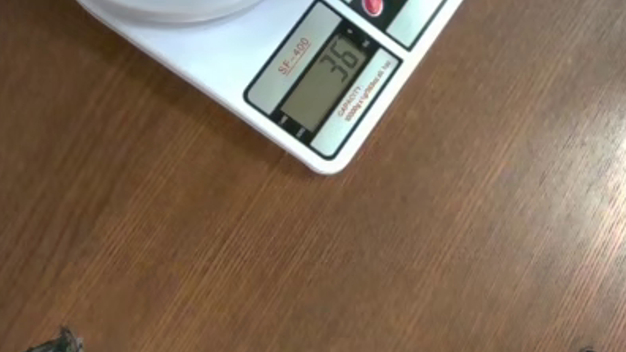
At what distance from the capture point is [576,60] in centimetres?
29.1

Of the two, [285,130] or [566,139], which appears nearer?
[285,130]

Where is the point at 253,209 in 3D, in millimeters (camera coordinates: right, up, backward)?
(-31, -18, -270)

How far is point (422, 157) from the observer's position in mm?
278

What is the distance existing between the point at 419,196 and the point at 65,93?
19.7 cm

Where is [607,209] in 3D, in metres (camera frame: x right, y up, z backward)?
(0.163, -0.018, -0.276)

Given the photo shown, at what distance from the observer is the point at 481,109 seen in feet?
0.931

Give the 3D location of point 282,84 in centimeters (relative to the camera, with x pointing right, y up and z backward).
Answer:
(-1.5, 4.6, -26.2)

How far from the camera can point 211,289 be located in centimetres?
26.2

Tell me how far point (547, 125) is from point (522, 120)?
0.048ft

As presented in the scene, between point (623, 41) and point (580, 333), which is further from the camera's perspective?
point (623, 41)

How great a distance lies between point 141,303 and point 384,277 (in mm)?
125

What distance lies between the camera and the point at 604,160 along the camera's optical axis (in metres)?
0.281

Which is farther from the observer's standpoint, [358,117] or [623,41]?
[623,41]

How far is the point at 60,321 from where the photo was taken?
0.843ft

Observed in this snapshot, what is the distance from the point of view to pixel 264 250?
0.873 feet

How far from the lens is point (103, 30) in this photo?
0.943 ft

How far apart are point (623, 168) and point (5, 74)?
0.343 metres

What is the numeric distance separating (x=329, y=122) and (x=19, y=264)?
0.172m

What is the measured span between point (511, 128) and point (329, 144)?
10.5 cm

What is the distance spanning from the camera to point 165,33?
0.262 m
